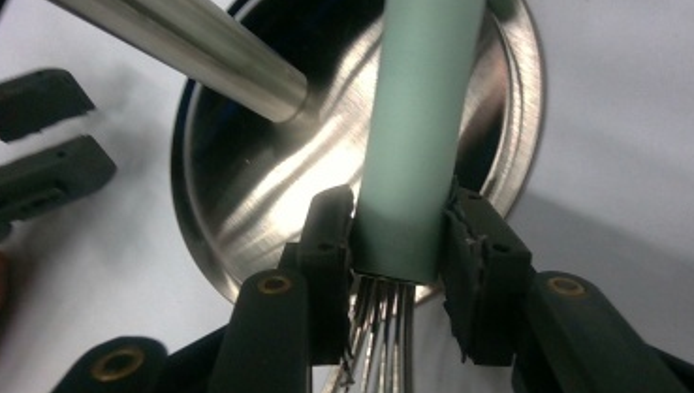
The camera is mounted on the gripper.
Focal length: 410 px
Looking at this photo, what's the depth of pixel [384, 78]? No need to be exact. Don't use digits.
ninety-one millimetres
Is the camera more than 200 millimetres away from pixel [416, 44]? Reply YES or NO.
NO
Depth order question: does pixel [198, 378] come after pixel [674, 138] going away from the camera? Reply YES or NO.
NO
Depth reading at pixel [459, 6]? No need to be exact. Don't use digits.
eighty-five millimetres
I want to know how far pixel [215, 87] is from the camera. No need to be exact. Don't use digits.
one hundred seven millimetres
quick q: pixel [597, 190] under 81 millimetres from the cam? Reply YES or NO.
NO
